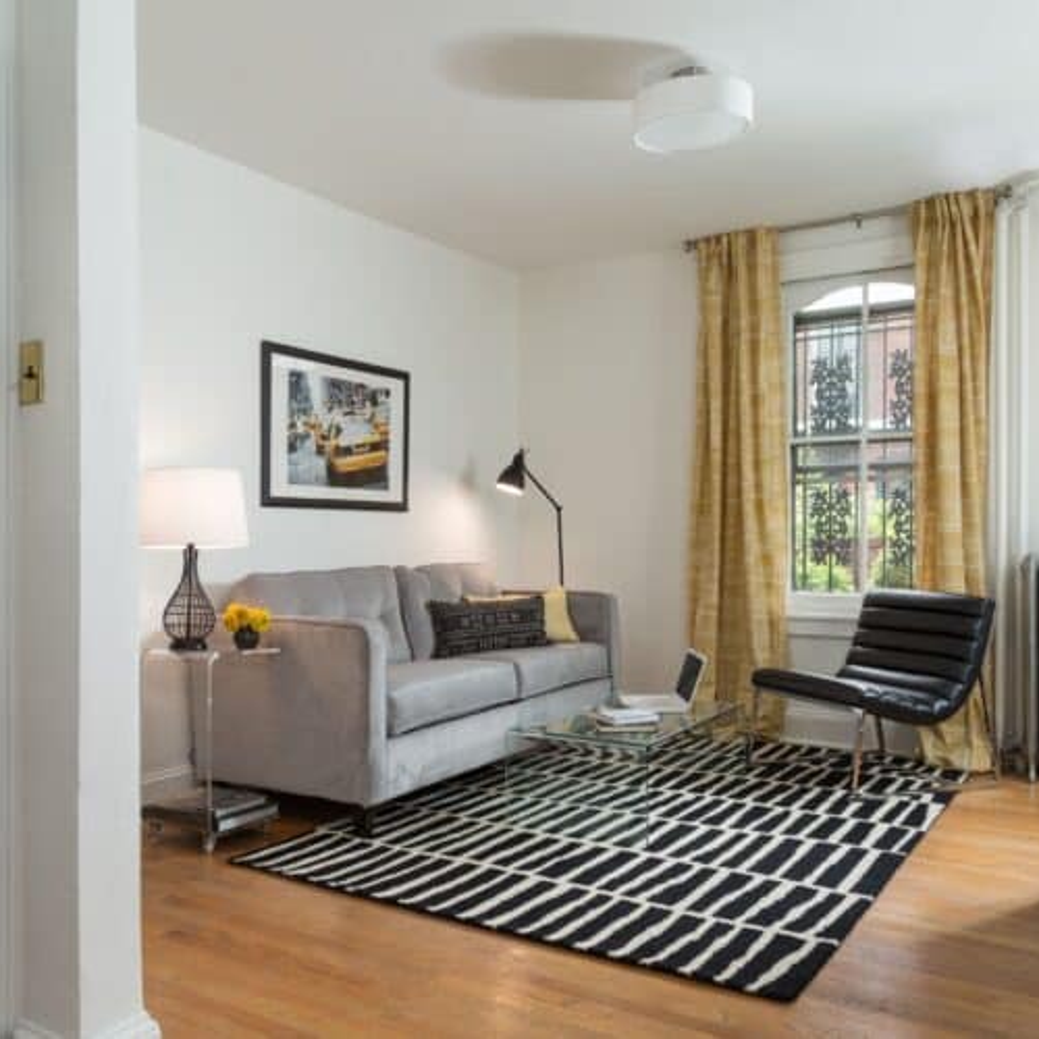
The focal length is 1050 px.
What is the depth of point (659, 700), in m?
3.980
